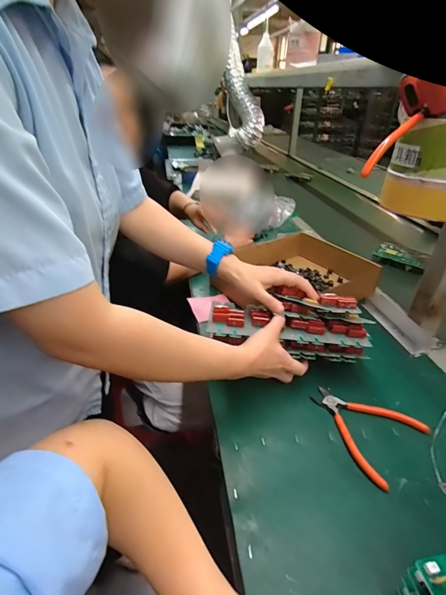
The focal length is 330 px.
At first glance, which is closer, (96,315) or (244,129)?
(96,315)

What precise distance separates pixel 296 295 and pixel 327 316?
2.32 inches

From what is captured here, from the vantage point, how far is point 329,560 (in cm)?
32.5

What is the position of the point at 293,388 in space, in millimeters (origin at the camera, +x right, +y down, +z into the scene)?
(108, 139, 500)

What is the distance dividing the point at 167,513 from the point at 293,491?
6.83 inches

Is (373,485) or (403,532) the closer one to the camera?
(403,532)

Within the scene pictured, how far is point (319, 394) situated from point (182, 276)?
416mm

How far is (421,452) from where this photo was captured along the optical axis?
0.423 meters

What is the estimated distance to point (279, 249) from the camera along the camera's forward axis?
83.9 centimetres

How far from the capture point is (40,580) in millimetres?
167

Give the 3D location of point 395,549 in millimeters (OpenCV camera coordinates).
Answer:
(173, 252, 330)

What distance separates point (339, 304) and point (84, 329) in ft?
1.202

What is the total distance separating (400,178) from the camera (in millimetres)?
455

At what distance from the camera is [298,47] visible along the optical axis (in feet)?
3.996

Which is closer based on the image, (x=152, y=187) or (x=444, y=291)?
(x=444, y=291)

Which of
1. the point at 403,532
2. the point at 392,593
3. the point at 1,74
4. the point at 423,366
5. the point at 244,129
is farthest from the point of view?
the point at 244,129

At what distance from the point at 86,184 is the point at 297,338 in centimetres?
34.2

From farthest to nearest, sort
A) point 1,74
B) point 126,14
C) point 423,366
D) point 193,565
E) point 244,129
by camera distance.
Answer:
point 244,129
point 126,14
point 423,366
point 193,565
point 1,74

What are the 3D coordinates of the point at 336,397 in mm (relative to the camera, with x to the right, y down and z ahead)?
(167, 148, 484)

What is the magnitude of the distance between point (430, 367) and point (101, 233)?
0.551 meters

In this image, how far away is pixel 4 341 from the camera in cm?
38.4

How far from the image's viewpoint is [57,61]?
1.034 feet

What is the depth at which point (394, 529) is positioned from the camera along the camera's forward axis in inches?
13.57
